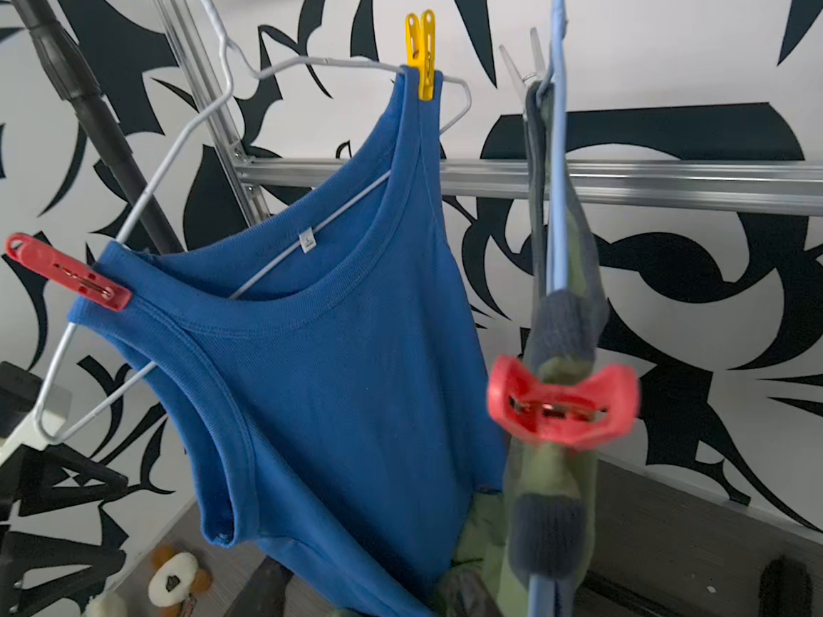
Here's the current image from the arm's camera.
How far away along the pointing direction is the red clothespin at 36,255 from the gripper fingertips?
roughly 150mm
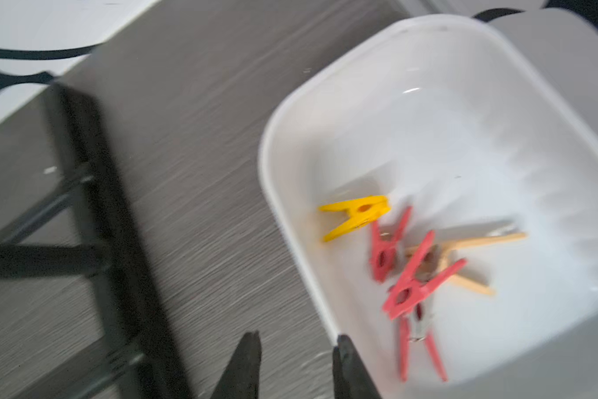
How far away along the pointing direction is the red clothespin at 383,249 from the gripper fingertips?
roughly 105mm
